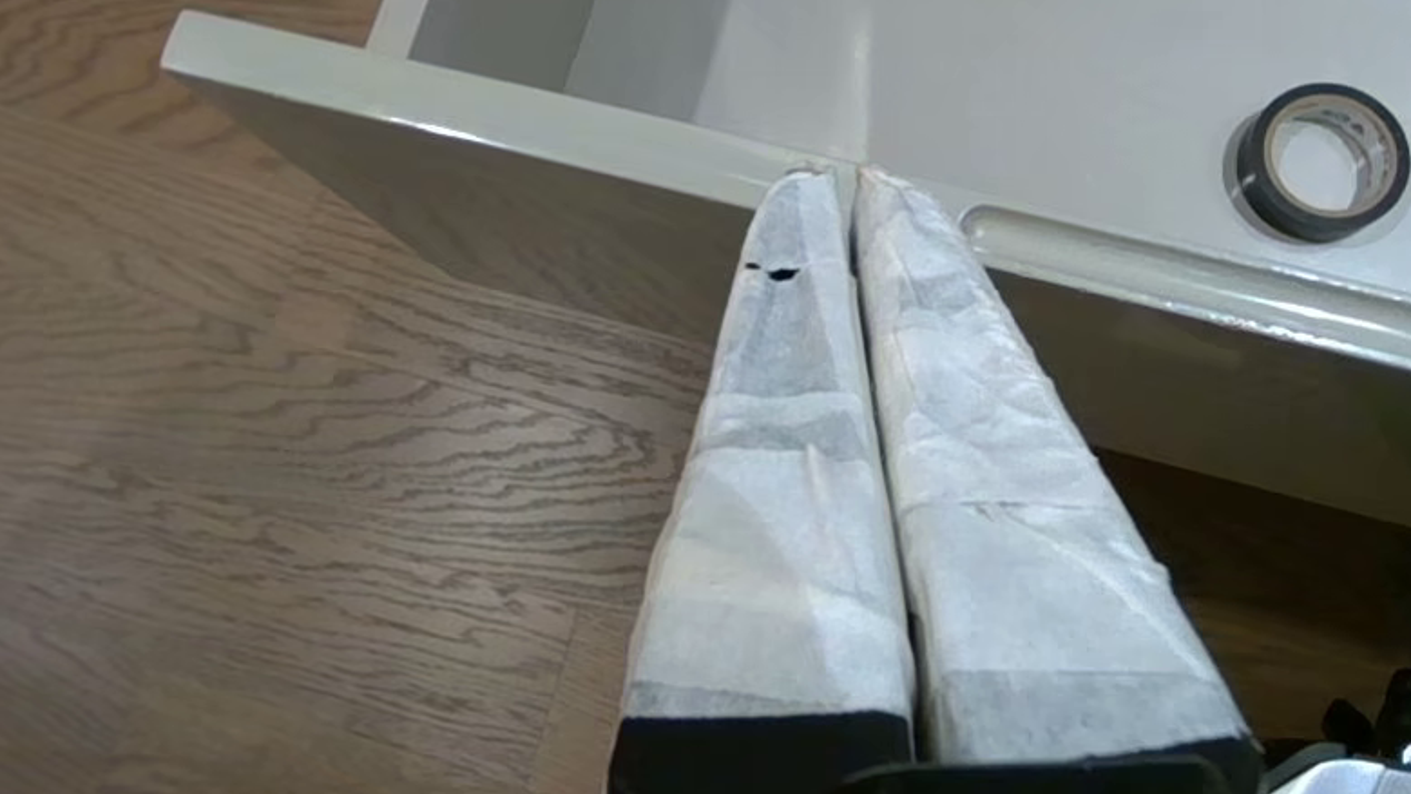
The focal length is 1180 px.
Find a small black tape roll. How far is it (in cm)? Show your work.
Pixel: (1339, 107)
Opposite edges: (1246, 202), (1398, 120)
Span in the image = sqrt((1398 - 1246)^2 + (202 - 120)^2) = 173 px
Physical span ≈ 7.0 cm
Distance from the camera = focal length * physical span / span in the image = 1180 * 7.0 / 173 = 47.7 cm
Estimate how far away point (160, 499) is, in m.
0.908
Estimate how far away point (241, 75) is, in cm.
32.3
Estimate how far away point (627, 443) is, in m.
0.892
